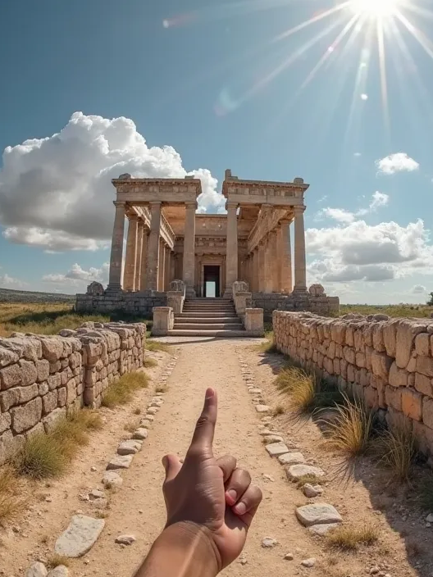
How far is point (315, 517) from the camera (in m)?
3.354
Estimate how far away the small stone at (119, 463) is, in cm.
447.7
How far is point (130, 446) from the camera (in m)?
4.842
